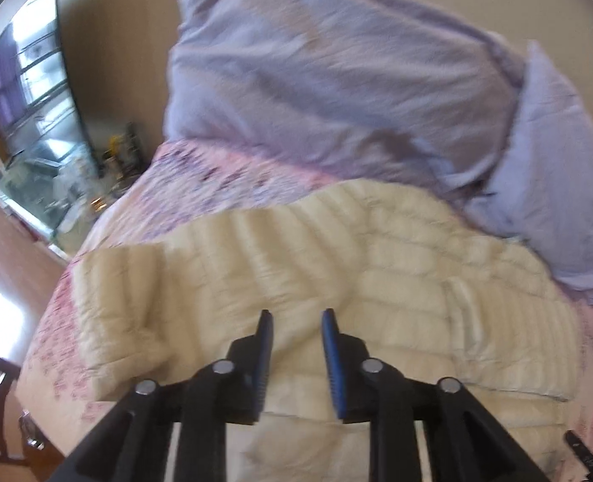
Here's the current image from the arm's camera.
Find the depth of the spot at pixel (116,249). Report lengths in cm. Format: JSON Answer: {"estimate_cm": 23.5}
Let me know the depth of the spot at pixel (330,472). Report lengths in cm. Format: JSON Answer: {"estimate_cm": 14.6}
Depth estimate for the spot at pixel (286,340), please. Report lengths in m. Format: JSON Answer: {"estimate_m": 0.216}
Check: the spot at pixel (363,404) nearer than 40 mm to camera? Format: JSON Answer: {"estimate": false}
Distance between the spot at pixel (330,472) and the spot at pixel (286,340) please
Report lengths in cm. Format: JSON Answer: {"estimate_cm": 12.7}
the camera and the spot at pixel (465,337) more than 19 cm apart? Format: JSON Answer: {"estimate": true}
